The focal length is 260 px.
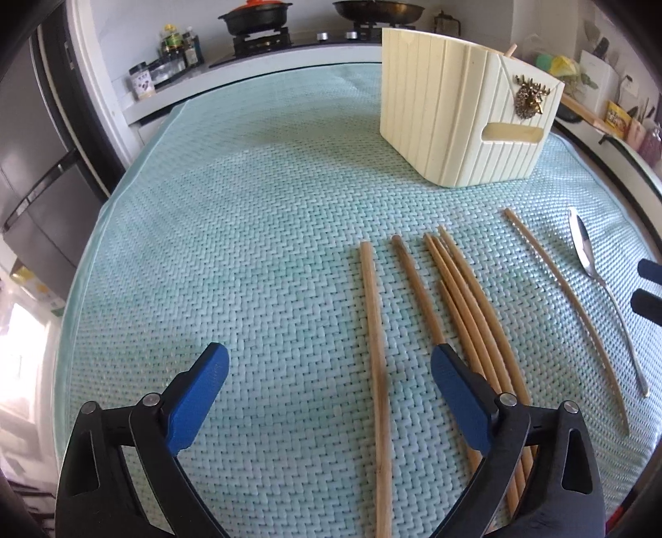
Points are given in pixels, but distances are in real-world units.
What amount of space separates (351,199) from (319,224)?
0.036m

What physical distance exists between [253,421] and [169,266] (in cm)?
13.0

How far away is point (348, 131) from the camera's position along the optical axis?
258 millimetres

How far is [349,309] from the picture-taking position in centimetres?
14.1

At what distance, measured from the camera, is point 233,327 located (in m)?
0.140

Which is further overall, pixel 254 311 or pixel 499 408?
pixel 254 311

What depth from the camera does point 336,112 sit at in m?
0.297

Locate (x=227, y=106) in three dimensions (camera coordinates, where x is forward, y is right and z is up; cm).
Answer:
(36.7, -18.5, 30.5)

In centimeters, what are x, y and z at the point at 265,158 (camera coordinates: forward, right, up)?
(23.6, -6.5, 11.7)

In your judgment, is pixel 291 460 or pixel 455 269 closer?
pixel 291 460

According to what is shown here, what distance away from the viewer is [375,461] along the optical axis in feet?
0.314

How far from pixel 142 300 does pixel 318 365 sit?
140 mm

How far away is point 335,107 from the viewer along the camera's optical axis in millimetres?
308

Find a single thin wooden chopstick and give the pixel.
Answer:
(574, 301)

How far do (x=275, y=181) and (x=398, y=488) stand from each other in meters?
0.237

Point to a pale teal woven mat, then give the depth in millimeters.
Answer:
(232, 231), 182 millimeters

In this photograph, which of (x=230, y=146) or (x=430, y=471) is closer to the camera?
(x=430, y=471)

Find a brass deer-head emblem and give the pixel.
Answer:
(529,101)

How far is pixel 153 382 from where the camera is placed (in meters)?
0.120

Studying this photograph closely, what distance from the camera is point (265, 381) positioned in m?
0.122
